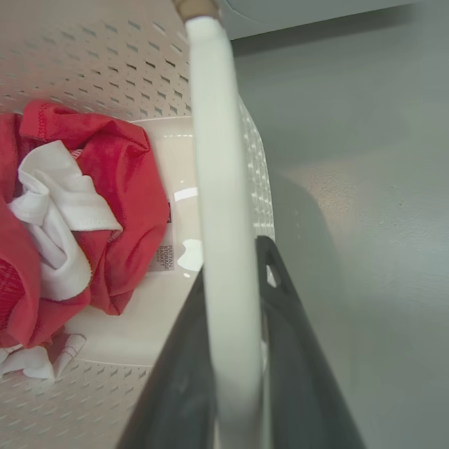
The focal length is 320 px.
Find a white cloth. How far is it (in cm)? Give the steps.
Pixel: (58, 207)
Opposite edges: (41, 146), (88, 281)
Apparent size = sqrt((88 - 41)**2 + (281 - 146)**2) = 143 px
Physical size ~ 8.9 cm
Distance from the camera = focal length * physical size / apparent size = 320 * 8.9 / 143 = 19.9 cm
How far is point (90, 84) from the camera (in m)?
0.20
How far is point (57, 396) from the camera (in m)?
0.22
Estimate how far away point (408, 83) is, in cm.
26.4
